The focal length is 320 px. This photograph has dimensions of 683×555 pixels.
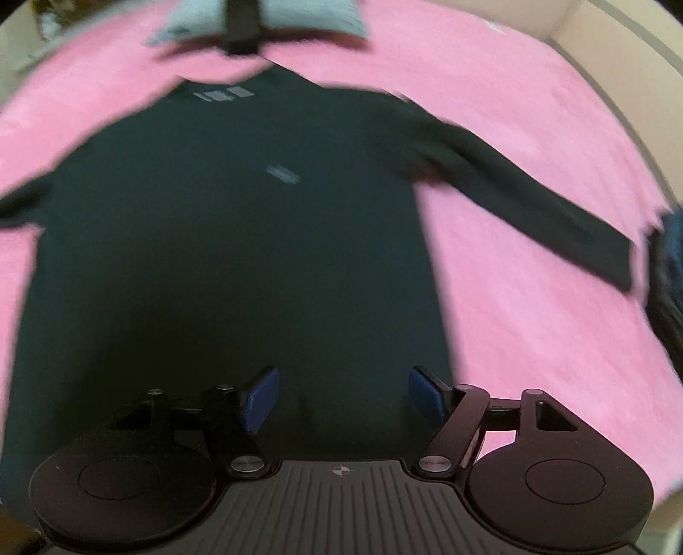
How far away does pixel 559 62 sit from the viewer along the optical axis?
756 mm

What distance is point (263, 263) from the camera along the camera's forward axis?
30.6 cm

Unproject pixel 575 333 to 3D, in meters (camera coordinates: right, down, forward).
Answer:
(0.302, 0.047, 0.335)

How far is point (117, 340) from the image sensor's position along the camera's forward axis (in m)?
0.255

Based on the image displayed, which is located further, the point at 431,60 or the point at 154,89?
the point at 431,60

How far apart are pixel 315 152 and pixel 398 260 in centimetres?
17.5

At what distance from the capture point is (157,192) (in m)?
0.320

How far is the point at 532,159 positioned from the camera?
438 mm

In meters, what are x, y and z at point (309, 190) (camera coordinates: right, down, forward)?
(-0.040, -0.120, 0.345)

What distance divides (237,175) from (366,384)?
27.2cm

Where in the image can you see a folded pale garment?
(294, 21)

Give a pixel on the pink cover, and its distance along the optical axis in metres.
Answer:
[533,324], 0.333 metres

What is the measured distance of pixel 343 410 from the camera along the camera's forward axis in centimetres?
26.7

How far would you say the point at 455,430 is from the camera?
0.072 meters

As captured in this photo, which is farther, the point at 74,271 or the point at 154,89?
the point at 154,89

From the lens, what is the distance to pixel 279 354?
27.7 cm

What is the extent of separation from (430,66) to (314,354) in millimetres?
604

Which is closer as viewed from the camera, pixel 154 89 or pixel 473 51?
pixel 154 89

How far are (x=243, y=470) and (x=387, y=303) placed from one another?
0.264 metres
